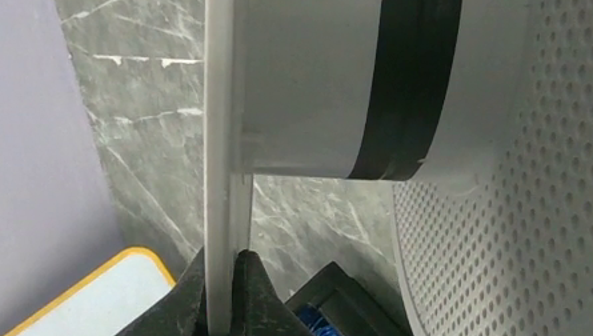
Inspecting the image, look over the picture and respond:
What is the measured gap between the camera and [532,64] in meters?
0.122

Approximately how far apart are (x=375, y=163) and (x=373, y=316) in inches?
9.06

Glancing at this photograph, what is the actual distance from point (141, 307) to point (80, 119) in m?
0.205

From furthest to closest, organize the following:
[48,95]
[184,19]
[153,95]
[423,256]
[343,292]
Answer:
[48,95] > [153,95] > [184,19] > [343,292] > [423,256]

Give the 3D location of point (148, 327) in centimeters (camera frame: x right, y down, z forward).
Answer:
(-2.4, 2.6, 9.0)

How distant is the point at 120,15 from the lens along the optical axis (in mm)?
467

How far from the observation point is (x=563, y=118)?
0.360 ft

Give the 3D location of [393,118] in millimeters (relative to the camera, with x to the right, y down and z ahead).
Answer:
(22, -11, 132)

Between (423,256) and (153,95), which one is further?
(153,95)

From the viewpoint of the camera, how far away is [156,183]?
53.1 centimetres

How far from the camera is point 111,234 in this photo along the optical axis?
63.0cm

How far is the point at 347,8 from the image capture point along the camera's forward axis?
12.1 cm

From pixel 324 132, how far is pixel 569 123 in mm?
49

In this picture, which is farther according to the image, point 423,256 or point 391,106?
point 423,256

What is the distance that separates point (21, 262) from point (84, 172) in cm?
11.1

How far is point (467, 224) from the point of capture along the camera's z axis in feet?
0.470

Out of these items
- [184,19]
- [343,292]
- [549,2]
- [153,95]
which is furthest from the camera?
[153,95]

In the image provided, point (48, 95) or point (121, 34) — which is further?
point (48, 95)

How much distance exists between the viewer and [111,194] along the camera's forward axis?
61.2 cm

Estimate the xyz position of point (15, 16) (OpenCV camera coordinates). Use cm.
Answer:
(-26.1, -14.0, 52.1)

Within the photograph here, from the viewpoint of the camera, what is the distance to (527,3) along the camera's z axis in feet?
0.409

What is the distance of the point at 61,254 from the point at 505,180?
21.92 inches

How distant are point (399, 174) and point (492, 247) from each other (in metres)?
0.030
